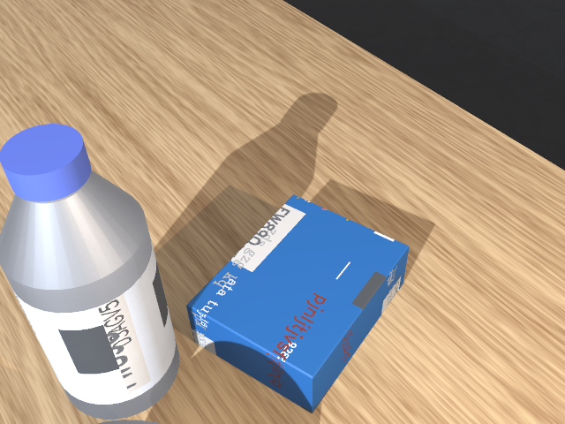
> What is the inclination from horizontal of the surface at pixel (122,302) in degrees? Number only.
90
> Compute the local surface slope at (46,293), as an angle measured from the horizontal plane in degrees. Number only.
89
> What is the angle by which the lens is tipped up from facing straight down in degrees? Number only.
45
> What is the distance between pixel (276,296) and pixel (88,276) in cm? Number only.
10.9
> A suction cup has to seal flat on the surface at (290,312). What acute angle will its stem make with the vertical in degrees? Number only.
0
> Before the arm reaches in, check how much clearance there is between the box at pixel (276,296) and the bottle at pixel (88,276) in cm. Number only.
0.9
